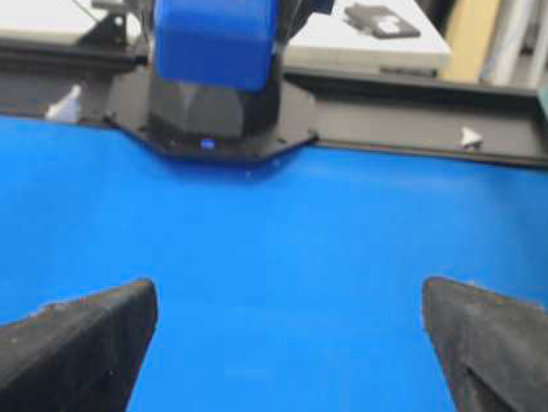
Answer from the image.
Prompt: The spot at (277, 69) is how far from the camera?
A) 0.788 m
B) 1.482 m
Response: A)

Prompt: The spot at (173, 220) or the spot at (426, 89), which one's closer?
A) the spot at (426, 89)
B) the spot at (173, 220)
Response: B)

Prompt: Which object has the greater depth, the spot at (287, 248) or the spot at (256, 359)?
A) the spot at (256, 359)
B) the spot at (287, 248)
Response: B)

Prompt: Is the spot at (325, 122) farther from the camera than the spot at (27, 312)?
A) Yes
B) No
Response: A)

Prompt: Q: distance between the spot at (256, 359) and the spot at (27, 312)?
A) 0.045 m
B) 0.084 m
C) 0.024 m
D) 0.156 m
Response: D)

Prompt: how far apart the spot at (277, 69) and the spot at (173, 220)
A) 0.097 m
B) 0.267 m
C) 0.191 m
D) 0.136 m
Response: C)

